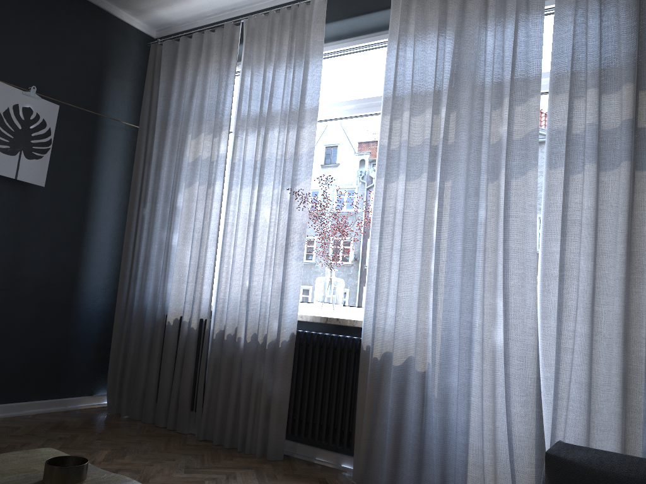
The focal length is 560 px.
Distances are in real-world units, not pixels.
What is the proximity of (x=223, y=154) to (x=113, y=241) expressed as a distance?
1208mm

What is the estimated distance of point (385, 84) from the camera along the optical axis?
10.3 ft

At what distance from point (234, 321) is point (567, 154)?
6.88ft

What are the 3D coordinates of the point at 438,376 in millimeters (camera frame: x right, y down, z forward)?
(554, 601, 2675)

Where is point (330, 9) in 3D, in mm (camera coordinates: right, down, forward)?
(47, -1569, 3635)

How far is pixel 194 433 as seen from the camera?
11.9ft

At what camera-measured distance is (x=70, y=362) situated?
13.2ft

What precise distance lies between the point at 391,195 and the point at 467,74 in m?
0.73

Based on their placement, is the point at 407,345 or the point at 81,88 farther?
the point at 81,88

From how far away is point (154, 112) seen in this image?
422 cm

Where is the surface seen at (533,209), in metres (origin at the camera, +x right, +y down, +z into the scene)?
(0.97, -0.19, 2.59)

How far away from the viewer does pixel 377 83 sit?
362 centimetres

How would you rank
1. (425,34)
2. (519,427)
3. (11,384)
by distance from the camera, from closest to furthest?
1. (519,427)
2. (425,34)
3. (11,384)

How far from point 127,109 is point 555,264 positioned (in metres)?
3.38

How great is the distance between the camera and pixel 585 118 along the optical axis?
2.51m

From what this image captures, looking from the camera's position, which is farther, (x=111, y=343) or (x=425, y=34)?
(x=111, y=343)

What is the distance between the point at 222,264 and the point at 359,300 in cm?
90

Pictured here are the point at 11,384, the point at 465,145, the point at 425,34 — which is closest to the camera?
the point at 465,145

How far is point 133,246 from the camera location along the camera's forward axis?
4106mm

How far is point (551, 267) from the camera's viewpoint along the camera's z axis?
8.25 ft

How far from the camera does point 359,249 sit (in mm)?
3522

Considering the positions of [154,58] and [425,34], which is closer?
[425,34]

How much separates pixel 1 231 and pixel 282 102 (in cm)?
198
